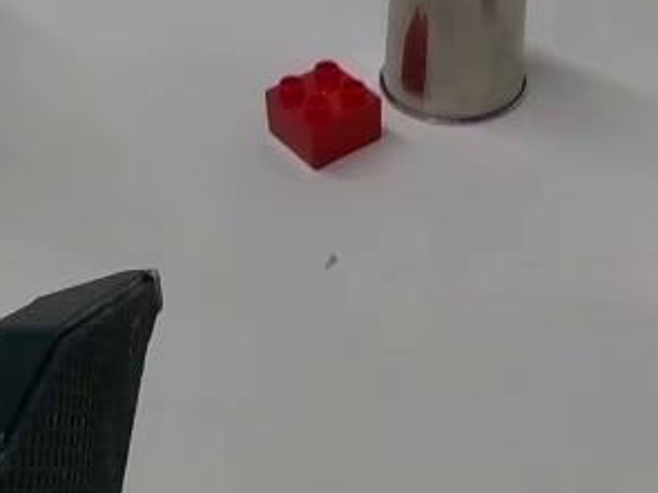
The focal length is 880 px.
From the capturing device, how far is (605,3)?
1.231 ft

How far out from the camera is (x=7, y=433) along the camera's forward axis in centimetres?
6.6

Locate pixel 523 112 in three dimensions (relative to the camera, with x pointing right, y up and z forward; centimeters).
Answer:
(7.1, 5.0, 32.2)

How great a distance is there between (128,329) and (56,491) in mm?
24

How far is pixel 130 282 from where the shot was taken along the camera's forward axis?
99 millimetres

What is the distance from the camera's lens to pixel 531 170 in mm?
299

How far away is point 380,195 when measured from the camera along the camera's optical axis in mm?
292

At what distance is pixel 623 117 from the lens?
1.045ft

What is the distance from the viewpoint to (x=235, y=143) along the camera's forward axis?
314 mm

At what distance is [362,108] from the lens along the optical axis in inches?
11.74

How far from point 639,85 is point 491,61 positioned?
64 millimetres

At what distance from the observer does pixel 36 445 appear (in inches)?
2.70

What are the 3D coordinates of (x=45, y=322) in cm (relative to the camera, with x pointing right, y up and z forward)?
(-2.6, -0.7, 8.1)

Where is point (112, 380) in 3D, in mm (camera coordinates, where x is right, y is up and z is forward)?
(-21, -13, 87)

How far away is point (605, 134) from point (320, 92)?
10.4 cm
